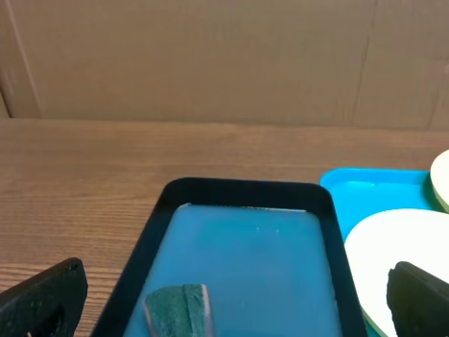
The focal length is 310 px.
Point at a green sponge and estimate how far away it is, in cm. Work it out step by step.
Position in the image: (177, 309)
Endpoints: (146, 316), (209, 309)
Size in pixels = √((209 - 146)² + (316 - 309)²) = 63 px
True size ≈ 4.7 cm
Depth = focal length × true size / size in pixels = 310 × 4.7 / 63 = 23.1 cm
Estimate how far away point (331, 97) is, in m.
0.581
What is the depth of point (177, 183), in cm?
36.5
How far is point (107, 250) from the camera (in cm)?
32.7
